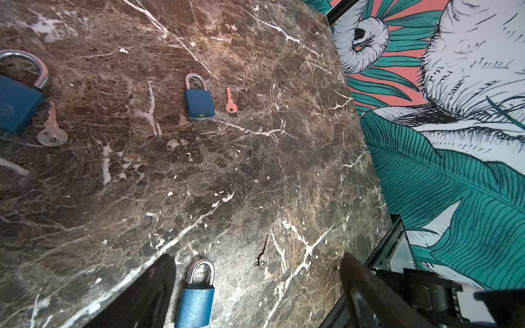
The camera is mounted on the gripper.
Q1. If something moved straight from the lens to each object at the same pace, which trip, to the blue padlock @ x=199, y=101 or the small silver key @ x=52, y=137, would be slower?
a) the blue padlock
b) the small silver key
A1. a

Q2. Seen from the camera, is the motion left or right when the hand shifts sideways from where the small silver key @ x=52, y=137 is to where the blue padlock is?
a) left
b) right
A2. b

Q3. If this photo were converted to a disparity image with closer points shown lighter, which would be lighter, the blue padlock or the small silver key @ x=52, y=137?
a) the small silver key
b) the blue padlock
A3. a

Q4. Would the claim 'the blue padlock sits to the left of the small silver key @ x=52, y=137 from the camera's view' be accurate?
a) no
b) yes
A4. a

